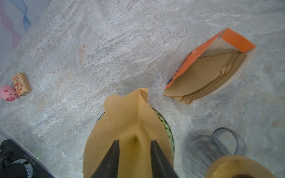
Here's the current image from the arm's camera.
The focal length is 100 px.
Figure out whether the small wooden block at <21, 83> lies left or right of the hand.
left
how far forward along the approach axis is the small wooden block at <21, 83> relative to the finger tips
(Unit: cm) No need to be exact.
21 centimetres
